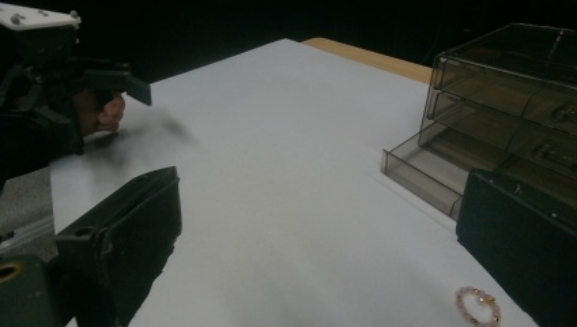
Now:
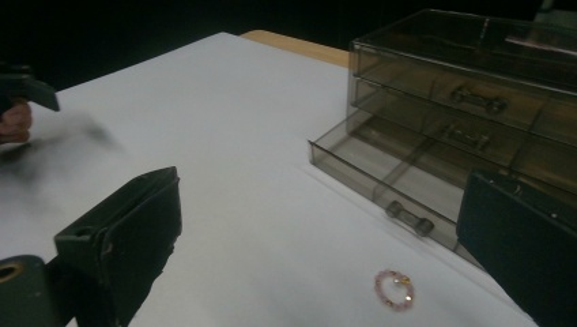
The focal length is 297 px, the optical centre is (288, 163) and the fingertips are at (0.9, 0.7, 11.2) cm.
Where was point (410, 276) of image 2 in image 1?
[495, 296]
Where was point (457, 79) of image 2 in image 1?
[560, 98]
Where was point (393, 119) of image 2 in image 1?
[474, 134]
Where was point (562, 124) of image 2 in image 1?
out of view
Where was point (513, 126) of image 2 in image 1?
out of view
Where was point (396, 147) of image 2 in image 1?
[474, 163]
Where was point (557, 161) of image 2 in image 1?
out of view
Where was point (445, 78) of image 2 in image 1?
[543, 95]
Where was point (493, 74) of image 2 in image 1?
out of view
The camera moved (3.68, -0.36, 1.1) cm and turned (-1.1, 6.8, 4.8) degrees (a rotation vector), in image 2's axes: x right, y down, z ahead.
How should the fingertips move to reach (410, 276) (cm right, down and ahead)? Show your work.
Match in image 1: (495, 296)
Lens distortion: small
With the camera's turn undone = (495, 296) rotated by (1.1, -6.8, -4.8) degrees = (454, 265)
Shift in x = 454 − 410 = 44 px
Pixels from centre = 454 − 288 = 166 px
Depth = (focal length × move right − pixels from centre × move ahead) / shift = (297 × 3.68 − 166 × 1.1) / 44 = (1092.96 − 182.6) / 44 = 910.36 / 44 = 20.7 cm
Right of the camera ≈ 8.6 cm
Down from the camera ≈ 7.9 cm
Offset = (right, down, depth) − fingertips = (8.6, 7.9, 20.7) − (0.9, 0.7, 11.2) = (7.7, 7.2, 9.5) cm
Is that point where the fingertips would close? no
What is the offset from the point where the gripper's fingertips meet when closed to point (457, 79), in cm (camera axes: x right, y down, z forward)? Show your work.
Match in image 1: (560, 98)
Lens distortion: small
With the camera's turn undone = (560, 98) rotated by (1.1, -6.8, -4.8) degrees = (497, 79)
Shift in x = 497 − 457 = 40 px
Pixels from centre = 497 − 288 = 209 px
Depth = (focal length × move right − pixels from centre × move ahead) / shift = (297 × 3.68 − 209 × 1.1) / 40 = (1092.96 − 229.9) / 40 = 863.06 / 40 = 21.6 cm
Right of the camera ≈ 12.5 cm
Down from the camera ≈ -6.1 cm
Offset = (right, down, depth) − fingertips = (12.5, -6.1, 21.6) − (0.9, 0.7, 11.2) = (11.6, -6.8, 10.4) cm
Is that point where the fingertips would close? no
